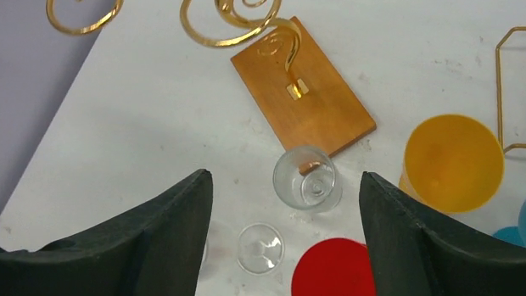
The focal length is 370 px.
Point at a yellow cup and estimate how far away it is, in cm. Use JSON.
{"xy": [452, 173], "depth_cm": 33.9}
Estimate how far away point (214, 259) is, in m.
0.50
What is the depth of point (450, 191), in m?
0.33
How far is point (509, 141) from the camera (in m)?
0.46
